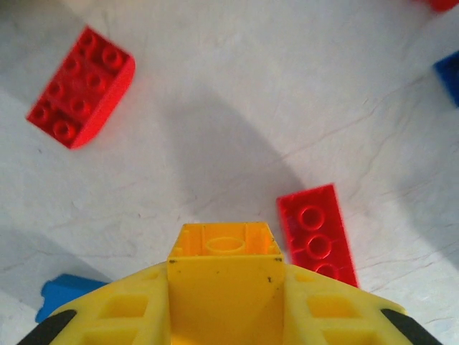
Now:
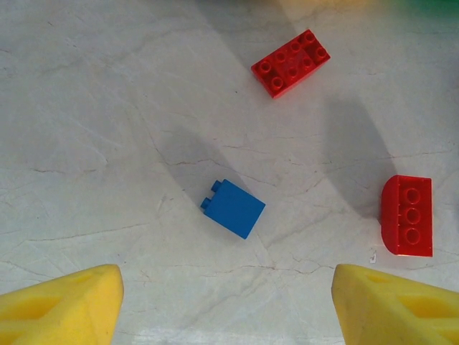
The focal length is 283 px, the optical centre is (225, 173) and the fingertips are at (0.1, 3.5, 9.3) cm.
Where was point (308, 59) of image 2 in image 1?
[95, 75]
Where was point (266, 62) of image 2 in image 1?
[38, 106]
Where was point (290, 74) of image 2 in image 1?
[76, 109]
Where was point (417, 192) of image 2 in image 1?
[317, 210]
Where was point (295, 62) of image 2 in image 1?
[80, 86]
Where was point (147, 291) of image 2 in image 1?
out of view
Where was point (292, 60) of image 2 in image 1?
[76, 84]
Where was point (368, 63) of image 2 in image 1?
[211, 29]
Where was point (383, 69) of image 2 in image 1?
[235, 29]
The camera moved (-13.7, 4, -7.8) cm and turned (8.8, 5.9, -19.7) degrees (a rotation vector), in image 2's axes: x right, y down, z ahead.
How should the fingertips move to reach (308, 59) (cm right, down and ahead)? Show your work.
Match in image 1: (95, 75)
Lens distortion: small
Without the rotation = (95, 75) rotated by (-8.8, -5.9, 19.7) degrees = (100, 75)
Disparity in x = 100 - 308 = -208 px
Pixels from centre = 100 - 225 = -125 px
Depth = (focal length * move right - pixels from centre * move ahead) / disparity = (283 * (-13.7) - (-125) * (-7.8)) / (-208) = (-3877.1 - 975) / (-208) = -4852.1 / (-208) = 23.3 cm
Right of the camera = (x - centre x) * depth / focal length = (308 - 225) * 23.3 / 283 = 6.8 cm
Down from the camera = (y - centre y) * depth / focal length = (59 - 173) * 23.3 / 283 = -9.4 cm
From the fingertips = (right, down, depth) - fingertips = (6.8, -9.4, 23.3) - (0.1, 3.5, 9.3) = (6.7, -12.9, 14.0) cm
If I closed now, would that point be between the fingertips? no
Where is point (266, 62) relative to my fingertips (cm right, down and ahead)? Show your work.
Match in image 1: (38, 106)
Lens distortion: small
Without the rotation = (38, 106) rotated by (-8.8, -5.9, 19.7) degrees = (31, 82)
Disparity in x = 31 - 266 = -235 px
Pixels from centre = 31 - 225 = -194 px
Depth = (focal length * move right - pixels from centre * move ahead) / disparity = (283 * (-13.7) - (-194) * (-7.8)) / (-235) = (-3877.1 - 1513.2) / (-235) = -5390.3 / (-235) = 22.9 cm
Right of the camera = (x - centre x) * depth / focal length = (266 - 225) * 22.9 / 283 = 3.3 cm
Down from the camera = (y - centre y) * depth / focal length = (62 - 173) * 22.9 / 283 = -9.0 cm
From the fingertips = (right, down, depth) - fingertips = (3.3, -9.0, 22.9) - (0.1, 3.5, 9.3) = (3.2, -12.5, 13.6) cm
If I closed now, would that point be between the fingertips? no
